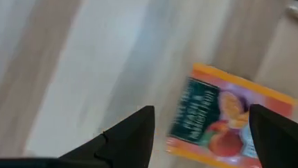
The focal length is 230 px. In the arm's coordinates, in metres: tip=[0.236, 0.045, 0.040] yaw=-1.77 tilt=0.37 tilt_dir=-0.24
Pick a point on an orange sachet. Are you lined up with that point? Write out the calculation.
Orange sachet: at (229, 121)
Spot straight below the gripper: (196, 105)
Offset right in the image ~ 0.024 m
Offset up in the image ~ -0.011 m
Image right, in the arm's axes = (cos(yaw), sin(yaw)) = (cos(-1.77), sin(-1.77)) = (-0.198, -0.980)
Image up, in the arm's axes = (-sin(yaw), cos(yaw)) = (0.980, -0.198)
Move = offset right * image right + offset up * image up = 0.024 * (-0.198, -0.980) + (-0.011) * (0.980, -0.198) = (-0.016, -0.021) m
Goal = tip + move = (0.236, 0.045) + (-0.016, -0.021) = (0.220, 0.024) m
Distance to move = sqrt((-0.016)**2 + (-0.021)**2) = 0.026 m
Lined up (within 0.02 m)? 0.026 >= 0.02, so no
